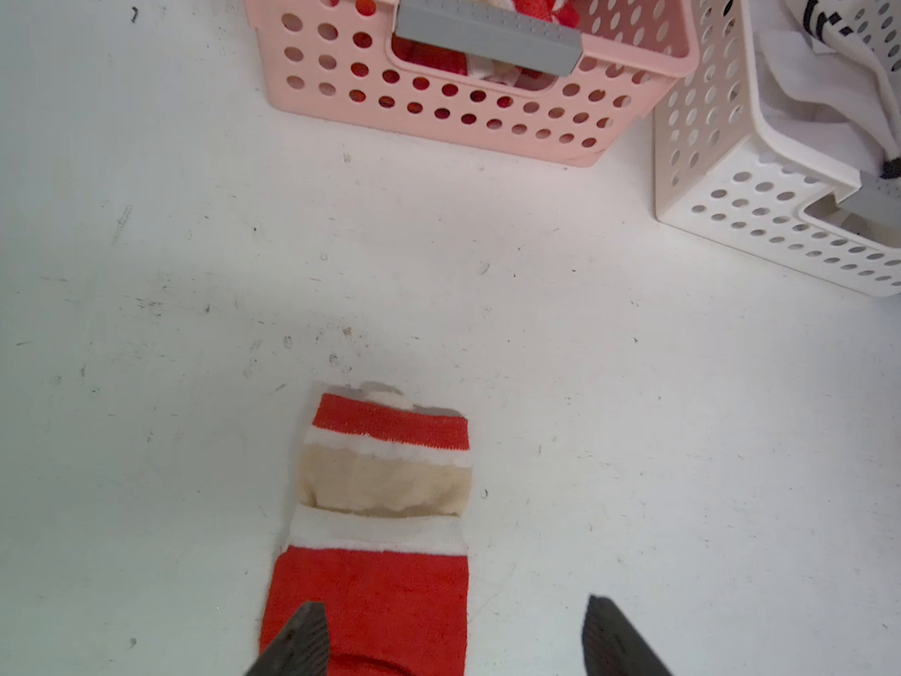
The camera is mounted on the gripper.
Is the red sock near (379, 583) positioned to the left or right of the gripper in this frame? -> left
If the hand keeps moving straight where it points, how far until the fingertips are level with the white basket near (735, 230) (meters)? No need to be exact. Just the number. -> 0.23
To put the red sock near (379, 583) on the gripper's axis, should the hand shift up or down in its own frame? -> down
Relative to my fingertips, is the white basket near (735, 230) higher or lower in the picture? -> higher
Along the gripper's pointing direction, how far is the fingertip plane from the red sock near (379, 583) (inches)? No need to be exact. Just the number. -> 3
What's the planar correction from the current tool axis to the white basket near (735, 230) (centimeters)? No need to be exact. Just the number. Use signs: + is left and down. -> [-17, -3]
